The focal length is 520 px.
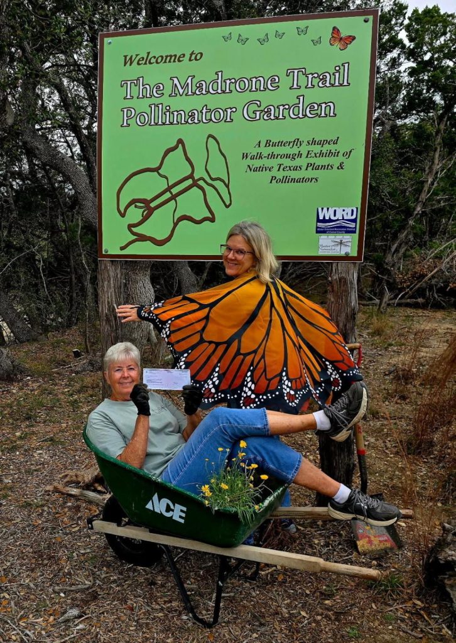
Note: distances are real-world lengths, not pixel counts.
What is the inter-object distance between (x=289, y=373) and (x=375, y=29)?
1.73 metres

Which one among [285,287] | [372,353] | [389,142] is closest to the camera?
[285,287]

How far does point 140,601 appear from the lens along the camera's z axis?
2201mm

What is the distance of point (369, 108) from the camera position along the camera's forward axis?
8.37ft

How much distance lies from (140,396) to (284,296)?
2.88ft

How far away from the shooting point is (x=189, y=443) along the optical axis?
7.24 ft

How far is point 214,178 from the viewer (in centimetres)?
277

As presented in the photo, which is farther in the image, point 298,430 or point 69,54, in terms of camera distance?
point 69,54

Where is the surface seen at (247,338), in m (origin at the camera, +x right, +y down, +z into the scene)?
(0.09, 0.08, 2.47)

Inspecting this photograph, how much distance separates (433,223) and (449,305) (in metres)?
1.85

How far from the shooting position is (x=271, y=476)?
2.21 metres

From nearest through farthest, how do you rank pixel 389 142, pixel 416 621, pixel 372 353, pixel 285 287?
pixel 416 621 → pixel 285 287 → pixel 372 353 → pixel 389 142

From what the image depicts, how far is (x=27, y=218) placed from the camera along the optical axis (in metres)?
8.66

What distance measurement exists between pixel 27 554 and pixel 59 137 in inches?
290

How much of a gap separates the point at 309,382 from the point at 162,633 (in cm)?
123

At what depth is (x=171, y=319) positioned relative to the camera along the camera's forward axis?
8.50ft

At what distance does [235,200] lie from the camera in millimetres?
2756

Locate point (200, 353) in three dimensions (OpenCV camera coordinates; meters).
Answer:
(-0.13, 0.15, 2.52)

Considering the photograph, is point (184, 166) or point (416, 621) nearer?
point (416, 621)

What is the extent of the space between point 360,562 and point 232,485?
927mm

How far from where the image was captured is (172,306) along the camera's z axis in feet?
8.62

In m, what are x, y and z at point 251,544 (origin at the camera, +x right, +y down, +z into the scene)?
(0.11, 1.03, 2.38)

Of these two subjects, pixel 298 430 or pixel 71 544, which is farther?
pixel 71 544
